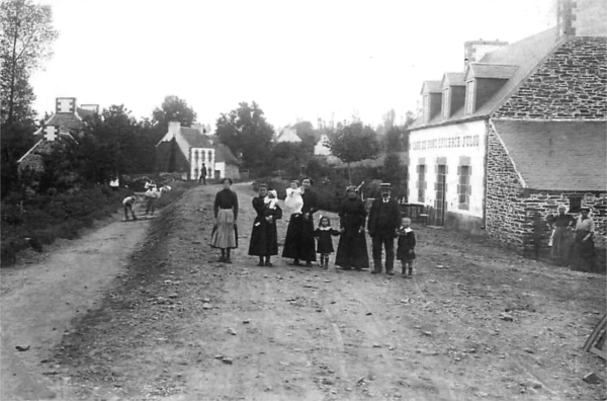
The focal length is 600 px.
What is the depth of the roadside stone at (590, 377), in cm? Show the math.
Endpoints: (581, 379), (601, 379)
Real size ≈ 20.3 cm
Size in pixels = 601 − 581 = 20 px
Distance = focal length × real size / size in pixels = 600 × 20.3 / 20 = 609.0 cm
